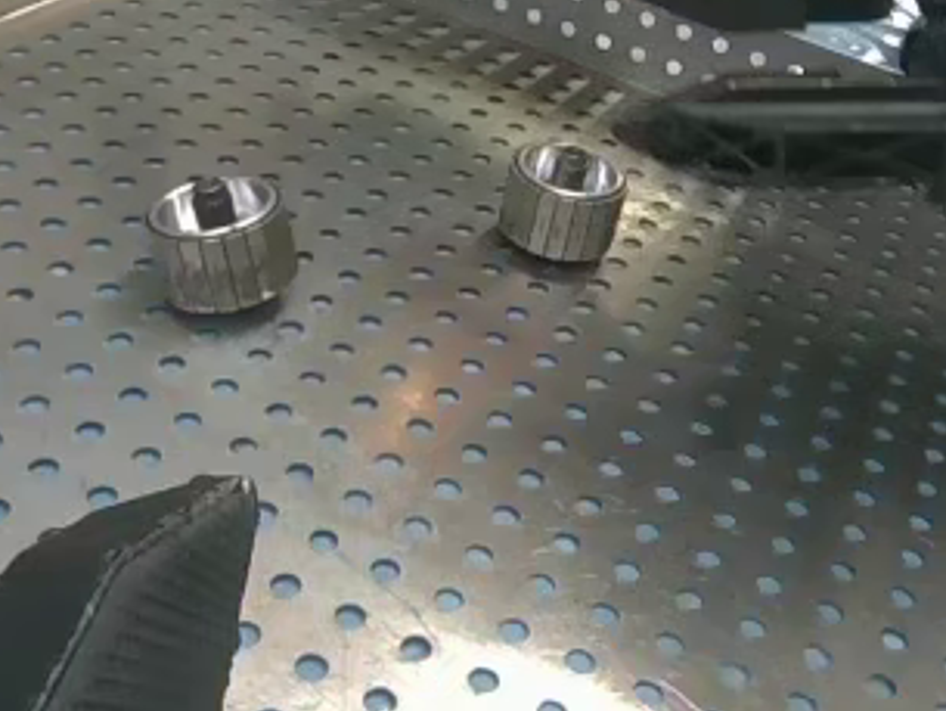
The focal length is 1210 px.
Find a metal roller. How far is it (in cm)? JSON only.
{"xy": [559, 197], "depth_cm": 34.2}
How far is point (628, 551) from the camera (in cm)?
27.0
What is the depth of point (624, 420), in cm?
30.6
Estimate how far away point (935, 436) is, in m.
0.326
